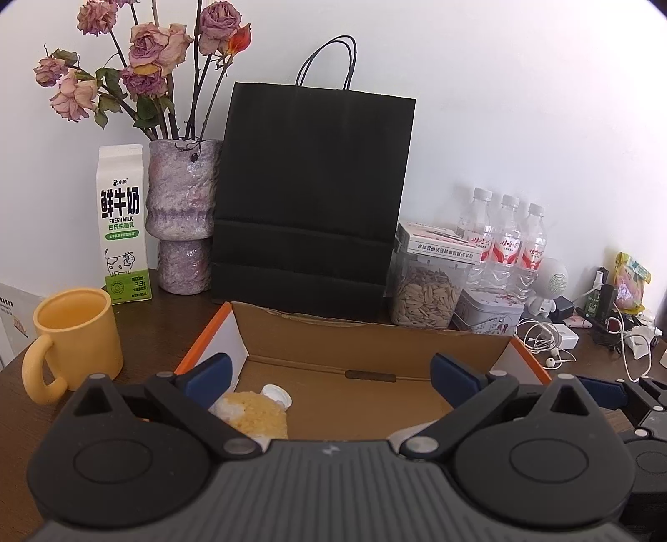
Query: 180mm — is the black paper bag at <312, 191> closer than that to the camera? Reply YES or NO.
Result: NO
Query: Range to the spot at <330, 235>?
Result: about 417mm
Query: How far away does the tin at <487, 313> sit from the point where this was shot?
Result: about 432mm
Query: How far is the spot at <435, 343> from where the picture was taken?
Result: about 320mm
Query: How much more distant than the yellow mug at <74, 337> is the dark wooden table at <158, 325>?
Result: about 160mm
Query: Compute the depth of the milk carton at <123, 220> in camera coordinates.
Result: about 357mm
Query: Taking 100mm as the threshold, is the open cardboard box at <376, 333> beyond it from the camera? Reply YES or NO.
Result: YES
